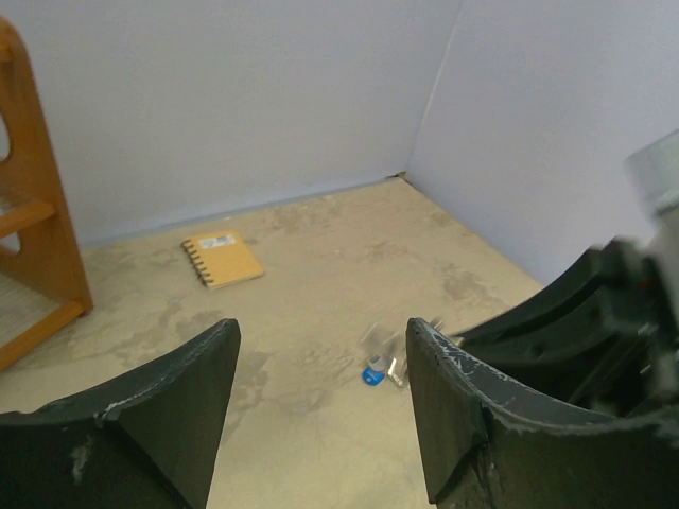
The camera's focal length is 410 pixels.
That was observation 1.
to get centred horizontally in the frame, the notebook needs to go right.
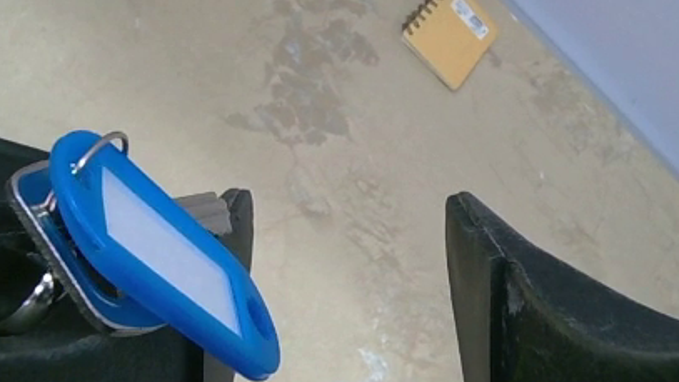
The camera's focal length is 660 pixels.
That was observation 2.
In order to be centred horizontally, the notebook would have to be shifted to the left.
